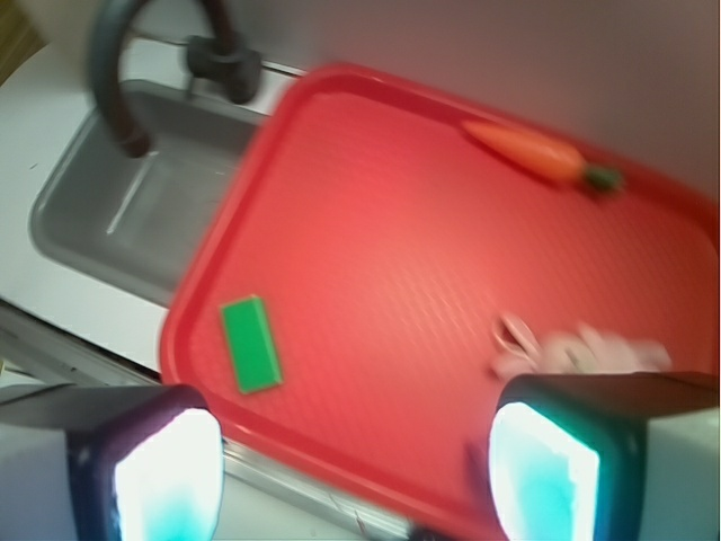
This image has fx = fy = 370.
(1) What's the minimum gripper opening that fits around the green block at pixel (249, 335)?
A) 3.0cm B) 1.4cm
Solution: A
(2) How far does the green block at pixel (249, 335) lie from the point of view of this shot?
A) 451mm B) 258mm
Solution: B
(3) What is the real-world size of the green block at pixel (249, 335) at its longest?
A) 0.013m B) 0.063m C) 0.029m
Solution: B
